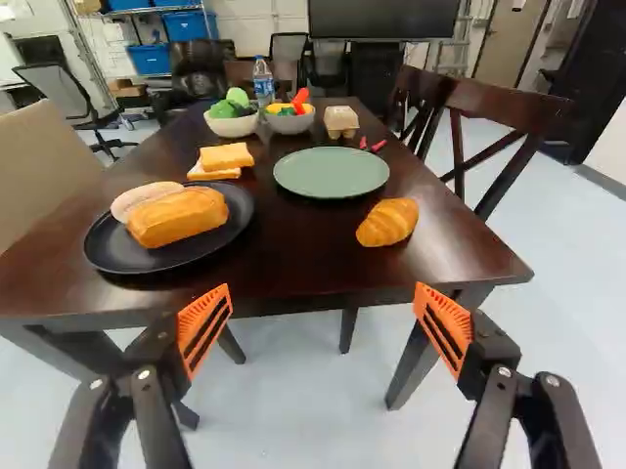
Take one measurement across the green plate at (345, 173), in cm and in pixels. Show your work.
Physical size: about 25.0 cm
Edge pixels: (273, 173), (389, 173)
Size in the image = 389 - 273 = 116 px
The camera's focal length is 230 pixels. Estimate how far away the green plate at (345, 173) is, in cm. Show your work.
Depth = focal length * physical size / size in the image = 230 * 25.0 / 116 = 49.6 cm
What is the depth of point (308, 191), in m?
0.46
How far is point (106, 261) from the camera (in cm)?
31.5
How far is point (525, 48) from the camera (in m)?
3.24
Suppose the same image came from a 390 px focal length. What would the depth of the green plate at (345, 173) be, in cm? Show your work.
Depth = focal length * physical size / size in the image = 390 * 25.0 / 116 = 84.1 cm
